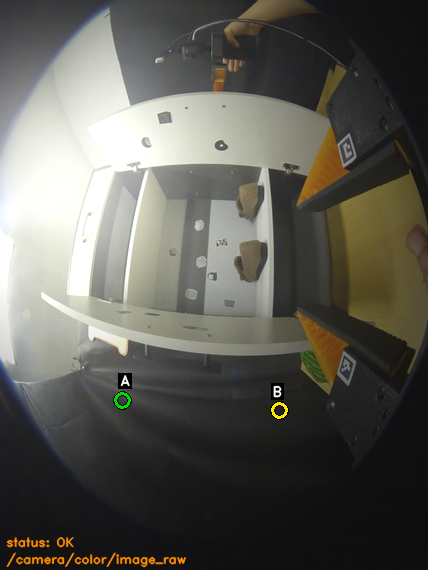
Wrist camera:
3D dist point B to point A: 28 inches
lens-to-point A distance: 24 inches
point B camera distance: 23 inches
